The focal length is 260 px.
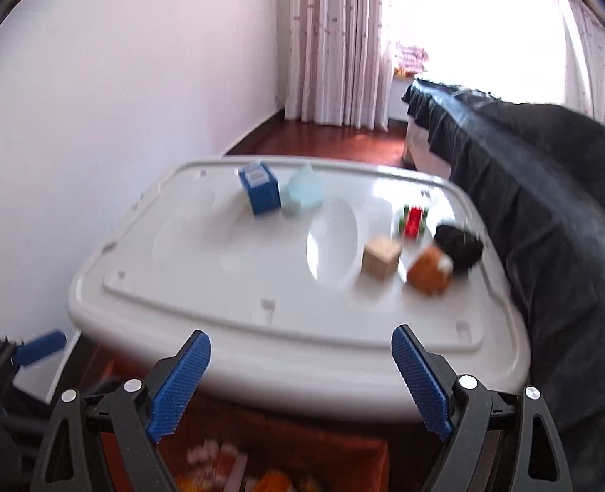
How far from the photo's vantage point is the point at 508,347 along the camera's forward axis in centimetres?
21.3

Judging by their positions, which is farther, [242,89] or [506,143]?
[242,89]

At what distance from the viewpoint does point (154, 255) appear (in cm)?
32.5

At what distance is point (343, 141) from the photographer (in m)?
1.612

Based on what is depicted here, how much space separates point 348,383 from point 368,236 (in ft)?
0.694

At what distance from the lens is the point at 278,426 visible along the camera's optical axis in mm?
212

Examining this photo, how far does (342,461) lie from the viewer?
221 millimetres

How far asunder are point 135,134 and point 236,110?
29.58 inches

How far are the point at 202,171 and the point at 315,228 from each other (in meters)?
0.308

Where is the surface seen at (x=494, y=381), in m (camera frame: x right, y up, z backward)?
(0.201, -0.136, -0.182)

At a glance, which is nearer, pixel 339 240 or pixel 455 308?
pixel 455 308

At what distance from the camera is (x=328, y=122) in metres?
1.839

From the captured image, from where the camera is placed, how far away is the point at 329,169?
0.498 meters

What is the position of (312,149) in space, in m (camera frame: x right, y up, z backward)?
(0.060, 0.592, -1.494)

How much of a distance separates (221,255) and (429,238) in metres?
0.300

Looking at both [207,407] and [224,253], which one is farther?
[224,253]

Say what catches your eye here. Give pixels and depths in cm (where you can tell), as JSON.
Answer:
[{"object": "orange bag", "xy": [340, 445], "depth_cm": 19.8}, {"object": "pale blue bottle", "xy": [303, 191], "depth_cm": 38.5}, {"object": "dark cover", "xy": [549, 204]}, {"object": "tan cube", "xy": [381, 258], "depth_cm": 28.1}, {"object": "red wrapper", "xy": [412, 221], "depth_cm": 35.8}, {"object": "blue carton", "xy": [259, 188], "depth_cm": 36.4}]

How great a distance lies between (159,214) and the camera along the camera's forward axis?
40.0cm
